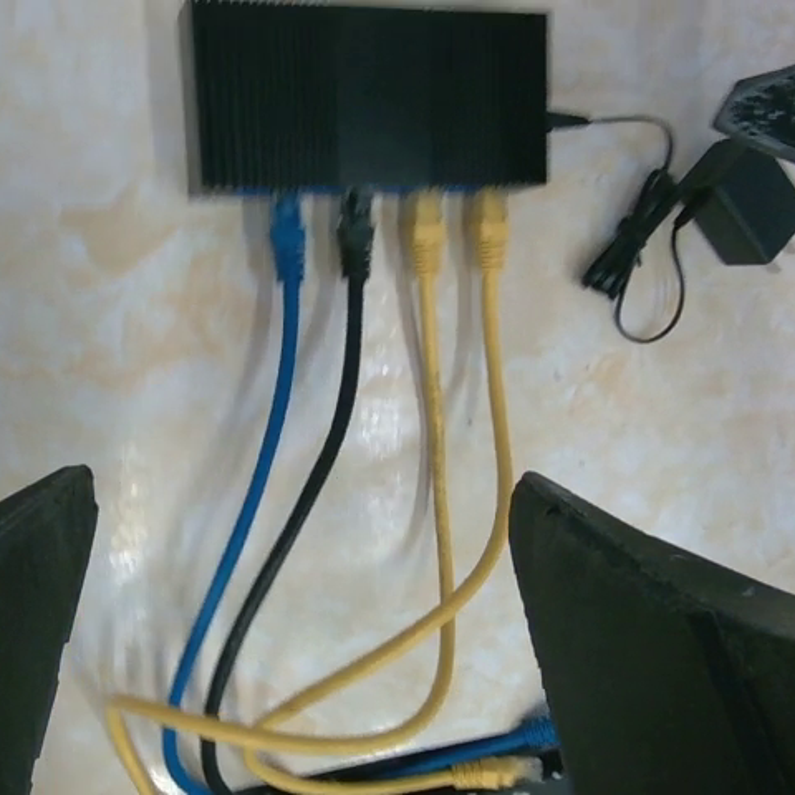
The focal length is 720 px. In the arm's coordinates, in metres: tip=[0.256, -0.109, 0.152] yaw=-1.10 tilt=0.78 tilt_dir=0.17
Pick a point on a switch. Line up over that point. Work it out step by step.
Switch: at (368, 96)
Going straight down, the gripper lands at: (193, 401)
Gap right in the image ~ 0.059 m
Gap up in the image ~ 0.114 m
Image right, in the arm's axes = (cos(yaw), sin(yaw)) = (cos(-1.10), sin(-1.10)) = (0.454, -0.891)
Image up, in the arm's axes = (-sin(yaw), cos(yaw)) = (0.891, 0.454)
Move = gap right * image right + gap up * image up = 0.059 * (0.454, -0.891) + 0.114 * (0.891, 0.454) = (0.128, -0.001) m
New position = tip + move = (0.256, -0.109) + (0.128, -0.001) = (0.384, -0.110) m
Length of the move = sqrt(0.128**2 + (-0.001)**2) = 0.128 m
Lined up to begin with (within 0.02 m)? 0.128 >= 0.02, so no
